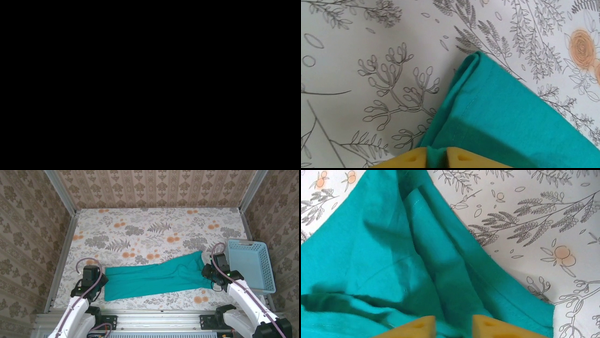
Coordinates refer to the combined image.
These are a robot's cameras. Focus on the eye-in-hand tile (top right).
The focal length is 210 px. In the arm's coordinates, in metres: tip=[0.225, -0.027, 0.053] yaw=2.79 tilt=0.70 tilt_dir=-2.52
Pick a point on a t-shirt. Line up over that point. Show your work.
T-shirt: at (513, 122)
Where the gripper would land: (437, 156)
Gap right in the picture ~ 0.073 m
Gap up in the picture ~ 0.009 m
Picture right, in the arm's axes = (cos(yaw), sin(yaw)) = (cos(2.79), sin(2.79)) = (-0.939, 0.344)
Picture up, in the arm's axes = (-sin(yaw), cos(yaw)) = (-0.344, -0.939)
Move = gap right * picture right + gap up * picture up = 0.073 * (-0.939, 0.344) + 0.009 * (-0.344, -0.939) = (-0.072, 0.017) m
Target = tip + move = (0.225, -0.027) + (-0.072, 0.017) = (0.153, -0.010) m
Distance to move = sqrt((-0.072)**2 + 0.017**2) = 0.074 m
Lined up before moving (within 0.02 m)? 0.074 >= 0.02, so no
